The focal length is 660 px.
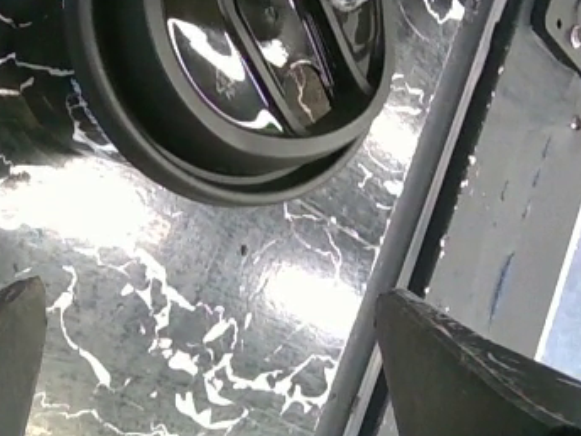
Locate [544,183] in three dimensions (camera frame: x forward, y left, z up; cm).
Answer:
(42.9, -15.8, 2.2)

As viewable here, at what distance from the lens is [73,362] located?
24.2 cm

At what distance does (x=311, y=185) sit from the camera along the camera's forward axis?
0.169 metres

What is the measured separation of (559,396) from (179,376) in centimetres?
20.4

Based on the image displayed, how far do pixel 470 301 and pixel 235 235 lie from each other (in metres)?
0.171

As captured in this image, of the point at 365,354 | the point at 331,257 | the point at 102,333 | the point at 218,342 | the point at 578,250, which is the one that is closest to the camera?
the point at 102,333

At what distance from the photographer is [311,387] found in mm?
322

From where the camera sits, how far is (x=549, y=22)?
40.5 centimetres

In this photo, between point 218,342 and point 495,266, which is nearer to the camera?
point 218,342

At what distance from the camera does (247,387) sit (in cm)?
29.7

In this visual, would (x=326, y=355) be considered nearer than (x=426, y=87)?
Yes

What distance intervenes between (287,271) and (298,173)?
142mm

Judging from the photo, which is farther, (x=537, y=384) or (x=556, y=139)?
(x=556, y=139)

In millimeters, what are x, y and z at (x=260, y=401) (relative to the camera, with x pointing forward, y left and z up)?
(303, 14, -84)

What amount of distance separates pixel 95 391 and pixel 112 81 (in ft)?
0.490

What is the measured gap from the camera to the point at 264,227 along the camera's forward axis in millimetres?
295

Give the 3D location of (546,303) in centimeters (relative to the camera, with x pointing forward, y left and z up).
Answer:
(44.2, -16.4, -5.5)

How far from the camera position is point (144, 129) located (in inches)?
5.70

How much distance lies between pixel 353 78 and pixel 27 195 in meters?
0.127

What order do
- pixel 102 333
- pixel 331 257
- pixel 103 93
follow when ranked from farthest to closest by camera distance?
pixel 331 257 > pixel 102 333 > pixel 103 93

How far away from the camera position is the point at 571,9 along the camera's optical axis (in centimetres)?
41.9

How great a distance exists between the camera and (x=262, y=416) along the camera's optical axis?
0.304 meters

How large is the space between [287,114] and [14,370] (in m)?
0.080
